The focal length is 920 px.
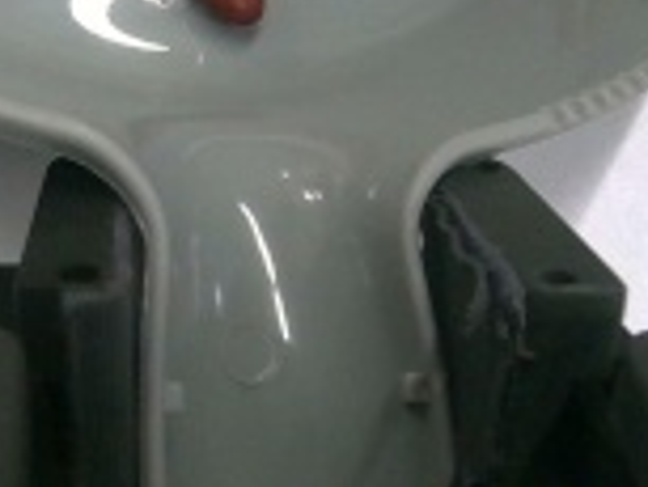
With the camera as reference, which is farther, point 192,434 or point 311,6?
point 311,6

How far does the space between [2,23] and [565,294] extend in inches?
2.73

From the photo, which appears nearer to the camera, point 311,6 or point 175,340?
point 175,340

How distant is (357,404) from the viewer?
8.7cm

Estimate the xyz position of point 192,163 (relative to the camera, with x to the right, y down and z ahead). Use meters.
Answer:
(-0.014, -0.008, 0.096)

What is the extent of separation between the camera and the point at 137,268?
85 millimetres

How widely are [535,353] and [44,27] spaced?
0.067 metres

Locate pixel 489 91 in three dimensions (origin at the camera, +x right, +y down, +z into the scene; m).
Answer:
(0.018, -0.017, 0.108)

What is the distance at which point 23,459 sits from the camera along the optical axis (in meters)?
0.062

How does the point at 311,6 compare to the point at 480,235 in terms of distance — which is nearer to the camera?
the point at 480,235

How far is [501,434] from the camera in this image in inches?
3.17

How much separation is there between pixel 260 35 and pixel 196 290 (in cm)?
3.9

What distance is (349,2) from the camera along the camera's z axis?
120 millimetres

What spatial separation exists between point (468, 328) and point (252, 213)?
24 millimetres

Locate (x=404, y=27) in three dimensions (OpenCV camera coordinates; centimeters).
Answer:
(1.0, -2.7, 12.2)

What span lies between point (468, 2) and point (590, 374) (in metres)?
0.062

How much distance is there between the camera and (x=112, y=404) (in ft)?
0.253

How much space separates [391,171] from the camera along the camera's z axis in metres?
0.099

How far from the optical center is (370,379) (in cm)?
8.8

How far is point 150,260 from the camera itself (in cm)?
8.8

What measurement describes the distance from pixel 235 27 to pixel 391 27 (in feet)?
0.069
